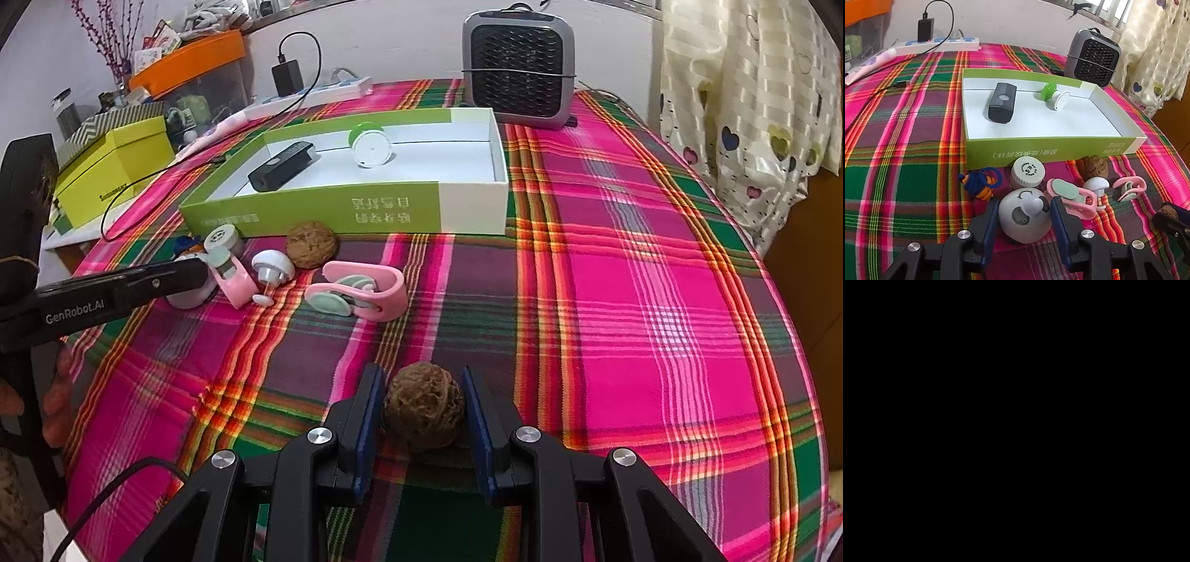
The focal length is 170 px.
> Is the white-capped bottle at x=1028, y=173 farther from the camera than the black charger at x=925, y=28, or is it the other way around?
black charger
> How far back from the lens is the blue-and-orange corded trinket at x=982, y=183 (m)? Number only.
0.119
> How far does the grey panda-faced round toy at x=1022, y=219 lie from the point of view of this shot (m)? Number only.
0.102
> In terms of distance from the camera, does the spot at x=1026, y=32 exceed the spot at x=1012, y=237? (Y/N)
Y
> how far away is the white power strip at x=944, y=46 from the camera in this shot
[m] Number only.
0.363
> Determine whether the open green-and-white box at x=1047, y=147 is located at a distance greater than 0.11 m from the camera. (Y/N)
Y
> What's the depth of the spot at x=883, y=143 in this frame (m)? Number only.
0.142
